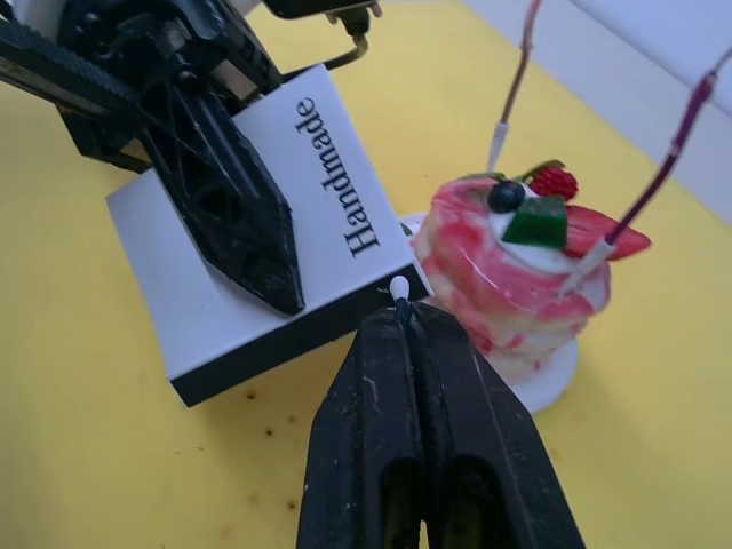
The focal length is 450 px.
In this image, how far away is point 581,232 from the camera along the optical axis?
171 mm

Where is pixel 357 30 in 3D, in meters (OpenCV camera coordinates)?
(-0.004, -0.099, 0.183)

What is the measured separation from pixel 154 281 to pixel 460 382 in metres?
0.106

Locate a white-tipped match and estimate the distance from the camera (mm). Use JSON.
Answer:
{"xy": [400, 287], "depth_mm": 116}

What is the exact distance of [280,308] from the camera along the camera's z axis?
0.405 feet

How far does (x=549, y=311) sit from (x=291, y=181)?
10.8cm

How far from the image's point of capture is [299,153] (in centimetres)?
13.0

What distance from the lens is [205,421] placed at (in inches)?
6.92

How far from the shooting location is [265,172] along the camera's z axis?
12.8 centimetres

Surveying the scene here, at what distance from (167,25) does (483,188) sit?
130 mm

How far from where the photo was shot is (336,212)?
0.413 feet

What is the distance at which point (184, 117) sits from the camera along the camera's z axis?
0.127 metres

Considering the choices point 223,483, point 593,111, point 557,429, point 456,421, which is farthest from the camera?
point 593,111

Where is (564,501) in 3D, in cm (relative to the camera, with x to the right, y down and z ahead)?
(2.5, 2.9, 5.6)

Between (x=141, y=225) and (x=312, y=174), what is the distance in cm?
5.9

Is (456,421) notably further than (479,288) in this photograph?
No

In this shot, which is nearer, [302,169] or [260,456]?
[302,169]

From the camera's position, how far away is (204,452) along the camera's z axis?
0.169 m
